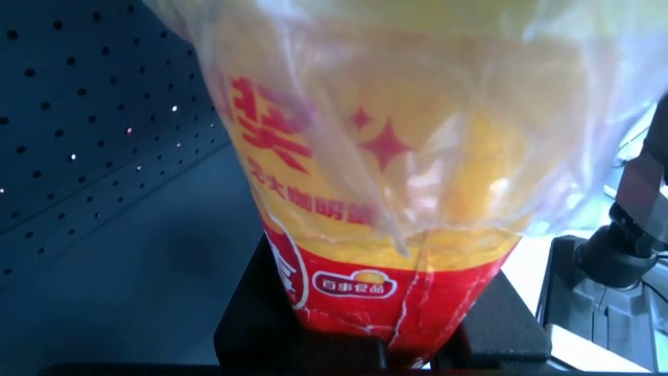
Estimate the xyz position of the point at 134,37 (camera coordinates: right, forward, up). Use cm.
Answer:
(-15.8, 27.2, 12.3)

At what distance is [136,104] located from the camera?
0.305m

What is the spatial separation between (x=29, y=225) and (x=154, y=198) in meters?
0.110

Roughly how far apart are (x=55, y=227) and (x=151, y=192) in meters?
0.095

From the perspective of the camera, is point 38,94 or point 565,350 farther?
point 565,350

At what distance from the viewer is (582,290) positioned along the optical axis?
0.547 m

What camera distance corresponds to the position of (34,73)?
0.229 meters

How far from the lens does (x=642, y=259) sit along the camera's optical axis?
19.66 inches

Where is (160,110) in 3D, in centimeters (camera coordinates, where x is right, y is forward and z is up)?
(-16.7, 33.0, 7.9)

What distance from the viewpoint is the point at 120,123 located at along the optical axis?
11.85 inches

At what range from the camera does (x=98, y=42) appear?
9.88 inches

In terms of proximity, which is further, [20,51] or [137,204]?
[137,204]

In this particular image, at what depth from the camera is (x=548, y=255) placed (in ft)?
1.953

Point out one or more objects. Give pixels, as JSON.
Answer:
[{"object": "wrapped can", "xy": [397, 179]}]

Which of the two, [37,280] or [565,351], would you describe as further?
[565,351]

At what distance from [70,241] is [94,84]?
0.146m

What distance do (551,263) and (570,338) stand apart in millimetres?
133

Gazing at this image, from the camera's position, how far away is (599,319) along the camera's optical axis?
51.8cm
